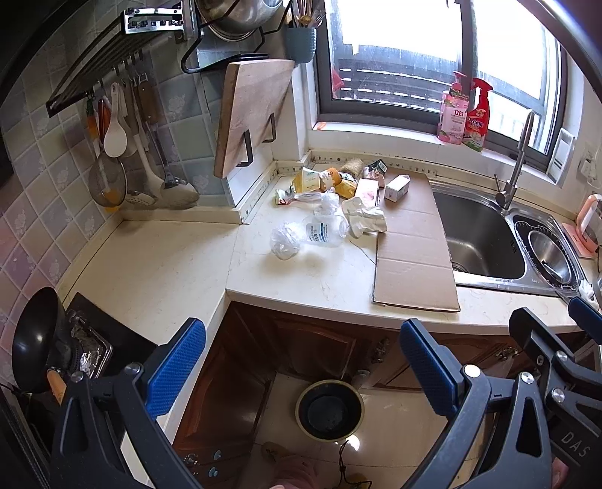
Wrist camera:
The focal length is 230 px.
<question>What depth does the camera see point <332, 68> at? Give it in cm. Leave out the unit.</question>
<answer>64.1</answer>
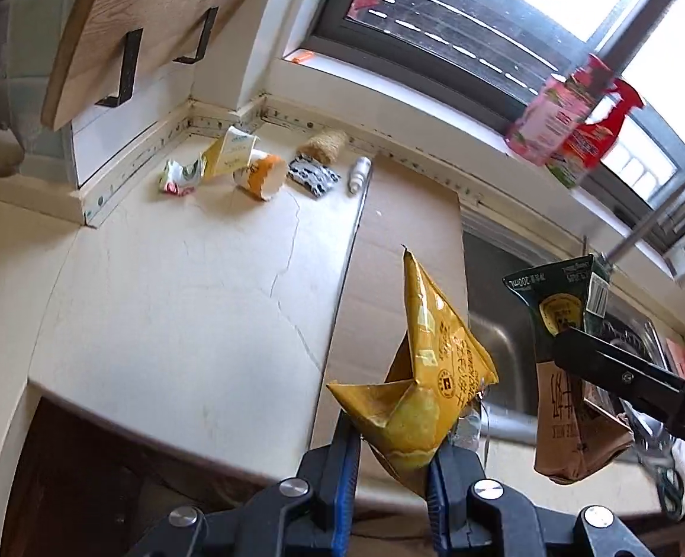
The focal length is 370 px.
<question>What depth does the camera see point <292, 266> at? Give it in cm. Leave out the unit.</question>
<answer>40.6</answer>
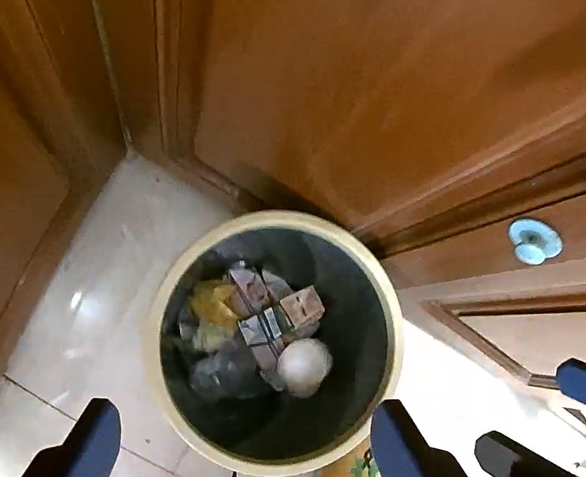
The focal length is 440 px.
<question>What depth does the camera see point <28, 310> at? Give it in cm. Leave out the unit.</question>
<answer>48.0</answer>
